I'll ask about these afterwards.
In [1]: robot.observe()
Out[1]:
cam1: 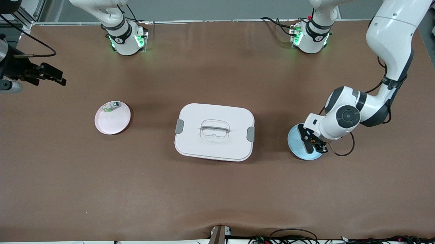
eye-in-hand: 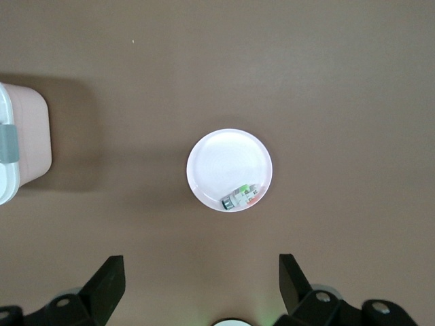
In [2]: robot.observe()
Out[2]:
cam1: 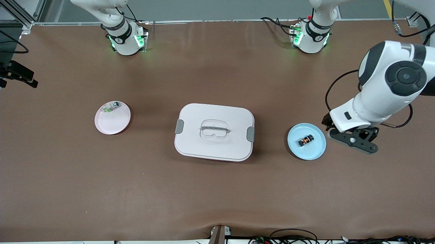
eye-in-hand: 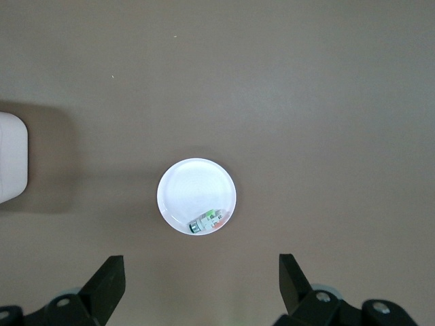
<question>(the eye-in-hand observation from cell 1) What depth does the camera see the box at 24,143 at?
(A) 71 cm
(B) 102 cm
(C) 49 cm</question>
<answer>(C)</answer>
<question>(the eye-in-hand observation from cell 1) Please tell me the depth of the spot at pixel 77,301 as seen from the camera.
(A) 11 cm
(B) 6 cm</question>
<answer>(A)</answer>
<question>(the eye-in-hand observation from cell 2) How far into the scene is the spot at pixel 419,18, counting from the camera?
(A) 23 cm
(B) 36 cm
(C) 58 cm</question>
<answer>(C)</answer>
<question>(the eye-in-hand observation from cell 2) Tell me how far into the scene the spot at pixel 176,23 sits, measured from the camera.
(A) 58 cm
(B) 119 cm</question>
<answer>(A)</answer>
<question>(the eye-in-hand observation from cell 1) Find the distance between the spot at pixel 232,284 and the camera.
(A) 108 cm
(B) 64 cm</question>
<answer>(B)</answer>
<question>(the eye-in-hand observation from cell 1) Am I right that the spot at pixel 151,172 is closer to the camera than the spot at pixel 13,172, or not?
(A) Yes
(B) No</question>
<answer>(B)</answer>
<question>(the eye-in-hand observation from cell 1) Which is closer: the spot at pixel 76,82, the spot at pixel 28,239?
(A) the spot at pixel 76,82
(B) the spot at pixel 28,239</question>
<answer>(A)</answer>
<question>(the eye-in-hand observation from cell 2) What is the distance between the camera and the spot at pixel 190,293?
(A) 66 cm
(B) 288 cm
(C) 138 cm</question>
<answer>(A)</answer>
